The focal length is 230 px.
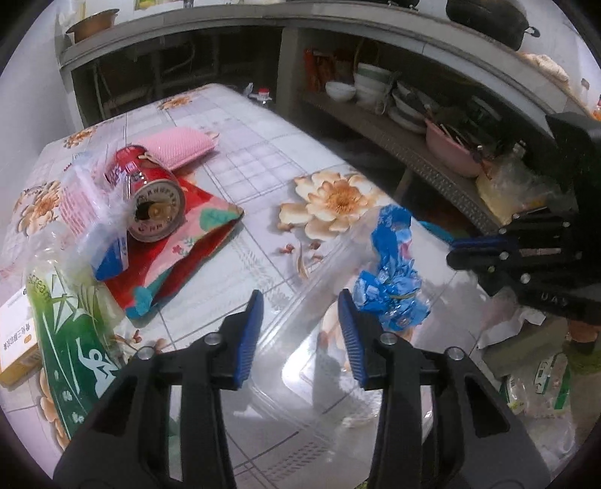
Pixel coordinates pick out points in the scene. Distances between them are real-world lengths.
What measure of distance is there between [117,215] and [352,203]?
0.713 ft

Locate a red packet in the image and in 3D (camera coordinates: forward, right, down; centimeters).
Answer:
(195, 240), at (17.3, -8.6, 0.1)

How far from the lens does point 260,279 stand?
17.8 centimetres

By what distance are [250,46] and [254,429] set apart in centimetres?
161.6

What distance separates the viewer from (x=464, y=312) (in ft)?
0.567

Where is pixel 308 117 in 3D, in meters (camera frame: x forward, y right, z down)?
(1.059, 0.034, -0.623)

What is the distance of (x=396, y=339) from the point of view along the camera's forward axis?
0.076m

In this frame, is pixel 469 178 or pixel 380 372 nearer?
pixel 380 372

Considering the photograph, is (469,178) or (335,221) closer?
(335,221)

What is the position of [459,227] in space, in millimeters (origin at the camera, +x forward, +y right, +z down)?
(729, 598, -46)

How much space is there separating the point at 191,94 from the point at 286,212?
503mm

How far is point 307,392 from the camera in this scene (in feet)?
0.423

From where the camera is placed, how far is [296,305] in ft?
0.553

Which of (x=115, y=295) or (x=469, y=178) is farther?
(x=469, y=178)

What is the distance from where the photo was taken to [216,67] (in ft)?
3.240

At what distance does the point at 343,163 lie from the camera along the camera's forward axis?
29.5 centimetres

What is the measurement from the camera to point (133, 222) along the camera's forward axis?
14.9 centimetres

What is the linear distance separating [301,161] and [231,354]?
257 millimetres
